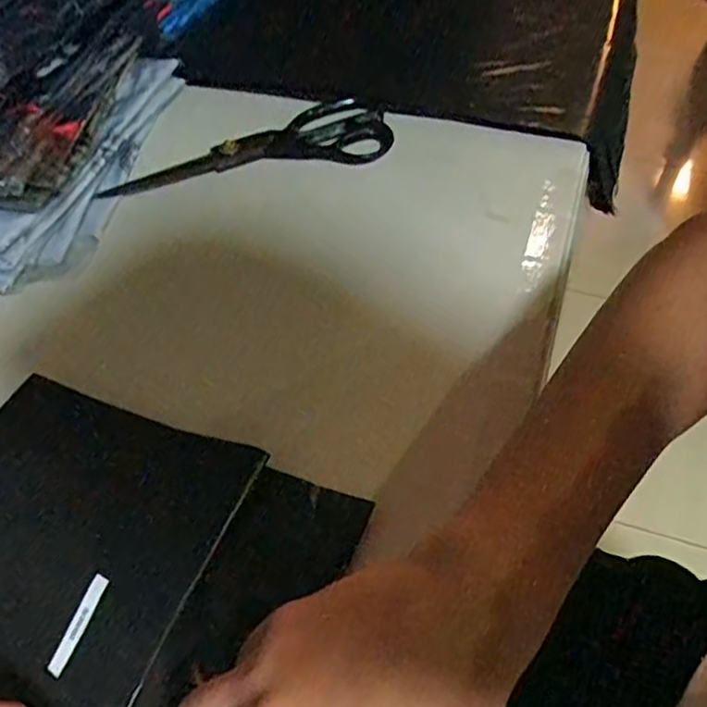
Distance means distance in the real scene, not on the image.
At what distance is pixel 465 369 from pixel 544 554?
169mm

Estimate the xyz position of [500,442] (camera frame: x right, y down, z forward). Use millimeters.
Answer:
(79, 48, 357)

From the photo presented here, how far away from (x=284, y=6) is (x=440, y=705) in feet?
3.341

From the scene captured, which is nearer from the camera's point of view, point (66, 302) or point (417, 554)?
point (417, 554)

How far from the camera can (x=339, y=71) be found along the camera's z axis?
1.095m

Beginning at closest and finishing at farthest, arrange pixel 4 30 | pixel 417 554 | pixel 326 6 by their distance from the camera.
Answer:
1. pixel 417 554
2. pixel 4 30
3. pixel 326 6

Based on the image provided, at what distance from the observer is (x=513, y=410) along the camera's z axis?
1.231 feet

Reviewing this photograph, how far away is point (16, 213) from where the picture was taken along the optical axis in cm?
43.6

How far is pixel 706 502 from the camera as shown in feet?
3.618

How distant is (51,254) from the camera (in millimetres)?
466

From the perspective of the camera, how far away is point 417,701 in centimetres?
23.2

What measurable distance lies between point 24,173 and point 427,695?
15.47 inches

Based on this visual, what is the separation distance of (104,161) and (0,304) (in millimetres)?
133

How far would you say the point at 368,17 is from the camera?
957 millimetres

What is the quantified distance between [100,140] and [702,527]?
108.8 centimetres

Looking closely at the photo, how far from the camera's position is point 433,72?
0.919m

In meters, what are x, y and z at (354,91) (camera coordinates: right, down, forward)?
(0.002, -0.436, 1.107)

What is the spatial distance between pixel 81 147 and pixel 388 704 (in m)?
0.425

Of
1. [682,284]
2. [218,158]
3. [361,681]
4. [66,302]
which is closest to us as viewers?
[361,681]

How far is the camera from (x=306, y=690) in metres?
0.234

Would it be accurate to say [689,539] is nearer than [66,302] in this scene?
No

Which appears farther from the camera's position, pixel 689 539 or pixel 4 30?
pixel 689 539

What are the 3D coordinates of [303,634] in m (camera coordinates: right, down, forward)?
(-0.019, 0.104, 0.247)
